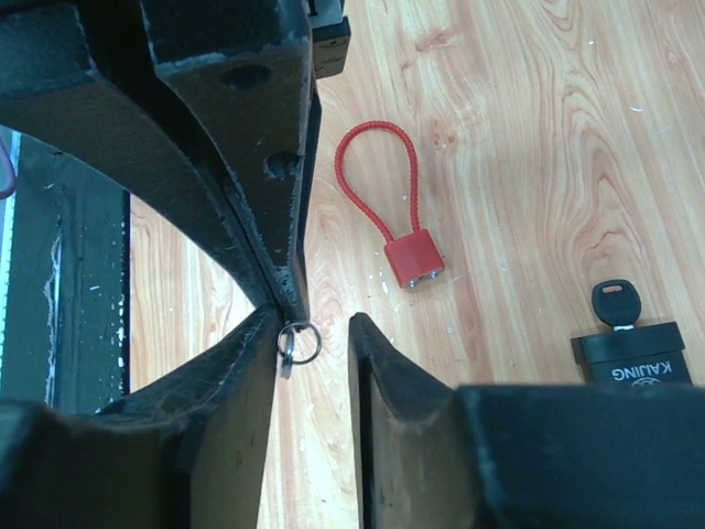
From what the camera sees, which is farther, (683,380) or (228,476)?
(683,380)

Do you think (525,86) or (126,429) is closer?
(126,429)

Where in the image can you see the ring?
[300,342]

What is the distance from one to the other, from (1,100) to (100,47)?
0.051 ft

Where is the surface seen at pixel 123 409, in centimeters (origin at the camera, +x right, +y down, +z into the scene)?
(-3.5, 2.2, 7.0)

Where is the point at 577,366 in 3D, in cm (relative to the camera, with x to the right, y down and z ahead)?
(14.4, 6.5, 30.9)

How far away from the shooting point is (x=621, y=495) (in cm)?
3.1

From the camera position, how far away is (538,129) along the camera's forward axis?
1.165 feet

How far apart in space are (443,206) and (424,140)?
0.057m

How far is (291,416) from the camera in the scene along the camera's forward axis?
13.22 inches

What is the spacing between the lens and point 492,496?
0.032m

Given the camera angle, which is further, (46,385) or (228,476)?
(46,385)

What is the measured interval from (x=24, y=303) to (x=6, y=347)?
0.040 metres

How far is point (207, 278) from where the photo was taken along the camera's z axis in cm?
37.7

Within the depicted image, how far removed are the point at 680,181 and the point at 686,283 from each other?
0.071 metres

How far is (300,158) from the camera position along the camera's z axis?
0.327 feet

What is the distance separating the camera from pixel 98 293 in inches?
15.46

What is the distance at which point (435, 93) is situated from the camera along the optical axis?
1.244ft
